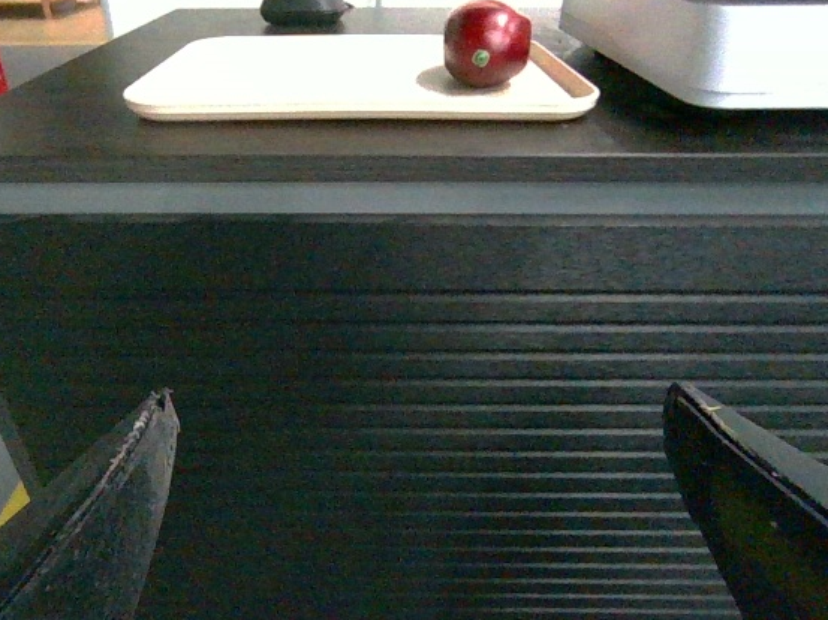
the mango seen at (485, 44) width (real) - 6.0 centimeters
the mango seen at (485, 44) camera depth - 40.2 centimeters
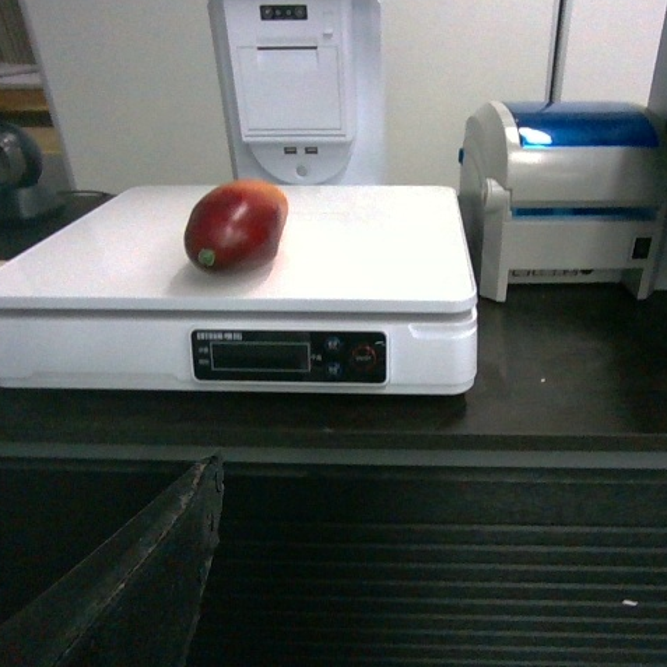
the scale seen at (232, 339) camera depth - 37.8 centimeters
